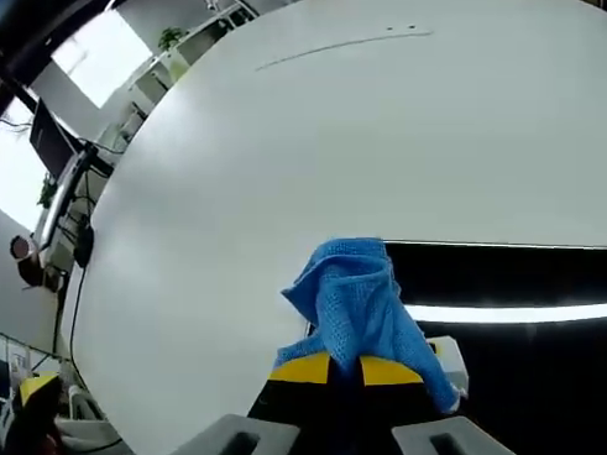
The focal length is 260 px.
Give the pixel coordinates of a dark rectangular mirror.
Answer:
[539,359]

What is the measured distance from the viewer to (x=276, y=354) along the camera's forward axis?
0.15 meters

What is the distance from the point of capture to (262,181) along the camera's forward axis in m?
0.23

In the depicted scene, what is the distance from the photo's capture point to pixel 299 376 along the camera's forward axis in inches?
3.23

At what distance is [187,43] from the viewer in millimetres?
2788

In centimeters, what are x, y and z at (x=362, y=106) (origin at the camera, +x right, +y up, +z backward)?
(5.4, 11.5, -22.4)

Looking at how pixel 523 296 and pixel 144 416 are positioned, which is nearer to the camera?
pixel 523 296

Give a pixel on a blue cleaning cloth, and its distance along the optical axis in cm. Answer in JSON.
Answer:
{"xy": [356, 303], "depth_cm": 10.0}

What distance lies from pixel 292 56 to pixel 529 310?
0.45m

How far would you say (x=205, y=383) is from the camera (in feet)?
0.53

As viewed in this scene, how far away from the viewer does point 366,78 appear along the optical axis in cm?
24.7

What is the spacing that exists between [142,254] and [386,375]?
1.003ft

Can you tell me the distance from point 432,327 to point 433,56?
0.945 feet

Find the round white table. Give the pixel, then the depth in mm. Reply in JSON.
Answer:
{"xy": [292, 148], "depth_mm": 234}

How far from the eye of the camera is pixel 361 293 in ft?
0.33

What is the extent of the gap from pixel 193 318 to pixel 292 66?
1.169ft

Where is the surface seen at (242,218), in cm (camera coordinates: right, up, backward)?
(-5.2, 0.8, -21.9)

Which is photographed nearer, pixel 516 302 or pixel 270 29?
pixel 516 302

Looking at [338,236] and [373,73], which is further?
[373,73]

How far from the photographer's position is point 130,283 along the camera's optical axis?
26.7 centimetres
